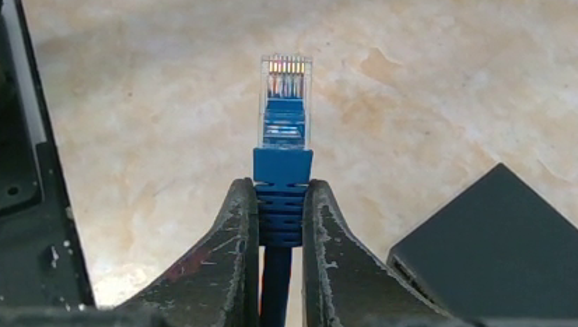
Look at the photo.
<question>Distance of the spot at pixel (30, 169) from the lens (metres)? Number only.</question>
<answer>0.40</answer>
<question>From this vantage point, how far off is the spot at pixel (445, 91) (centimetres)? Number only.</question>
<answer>45</answer>
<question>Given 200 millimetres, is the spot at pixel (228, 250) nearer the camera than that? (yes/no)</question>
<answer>yes</answer>
